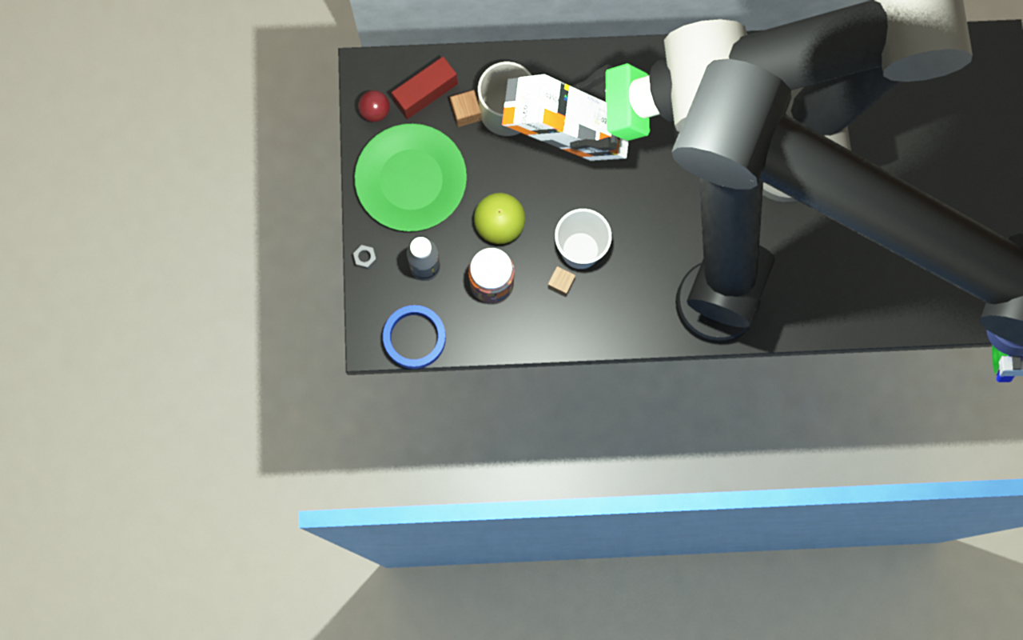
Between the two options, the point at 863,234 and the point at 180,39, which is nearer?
the point at 863,234

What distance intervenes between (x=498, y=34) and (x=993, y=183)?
42.26 inches

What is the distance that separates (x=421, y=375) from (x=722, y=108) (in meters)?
1.70

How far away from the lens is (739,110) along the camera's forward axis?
1.61m

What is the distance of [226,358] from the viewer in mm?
3228

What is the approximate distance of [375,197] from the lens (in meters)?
2.43

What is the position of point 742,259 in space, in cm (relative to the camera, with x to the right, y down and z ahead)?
(30.9, -8.0, 202.5)

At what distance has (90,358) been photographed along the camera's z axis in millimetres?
3228

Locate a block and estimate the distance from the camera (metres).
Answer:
(561, 282), 2.382 metres

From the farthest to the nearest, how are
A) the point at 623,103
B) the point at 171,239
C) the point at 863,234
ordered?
the point at 171,239 > the point at 623,103 > the point at 863,234

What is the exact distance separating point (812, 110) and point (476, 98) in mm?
559

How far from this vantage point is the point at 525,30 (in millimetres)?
3051

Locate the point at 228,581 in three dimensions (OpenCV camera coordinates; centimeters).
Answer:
(-58.5, 53.9, 313.6)

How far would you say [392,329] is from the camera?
2.40 m

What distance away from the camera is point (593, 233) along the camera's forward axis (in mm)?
2407

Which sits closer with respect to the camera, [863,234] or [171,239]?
[863,234]

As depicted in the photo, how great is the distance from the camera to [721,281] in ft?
6.98

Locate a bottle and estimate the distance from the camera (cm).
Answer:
[423,259], 231.2 cm

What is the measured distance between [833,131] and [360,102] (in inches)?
29.65
